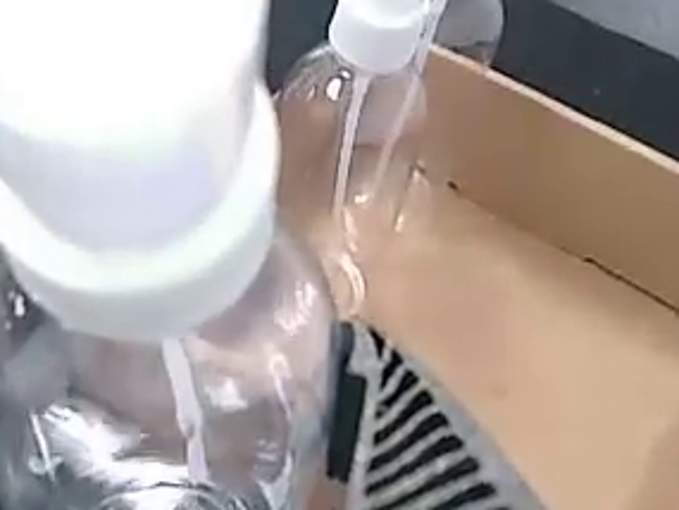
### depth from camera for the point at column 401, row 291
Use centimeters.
36.5 centimeters

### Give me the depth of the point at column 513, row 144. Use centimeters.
37.2 centimeters

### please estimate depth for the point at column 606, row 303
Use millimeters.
377 millimeters

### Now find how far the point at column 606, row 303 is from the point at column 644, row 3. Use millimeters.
316 millimeters

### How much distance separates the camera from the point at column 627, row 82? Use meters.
0.450 meters

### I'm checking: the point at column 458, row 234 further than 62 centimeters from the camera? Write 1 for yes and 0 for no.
0

